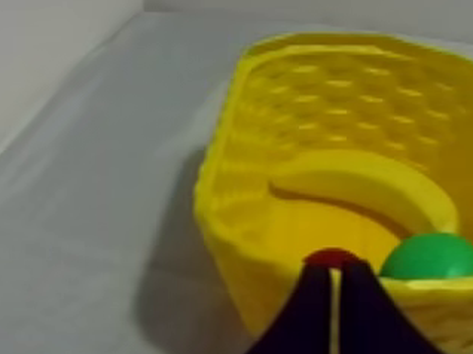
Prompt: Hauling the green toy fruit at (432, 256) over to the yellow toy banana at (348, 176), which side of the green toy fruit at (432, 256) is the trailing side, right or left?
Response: right

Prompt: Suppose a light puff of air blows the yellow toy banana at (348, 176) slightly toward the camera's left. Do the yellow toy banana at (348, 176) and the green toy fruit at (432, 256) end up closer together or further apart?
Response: further apart

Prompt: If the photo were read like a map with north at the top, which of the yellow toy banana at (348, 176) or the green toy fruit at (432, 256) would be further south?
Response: the green toy fruit

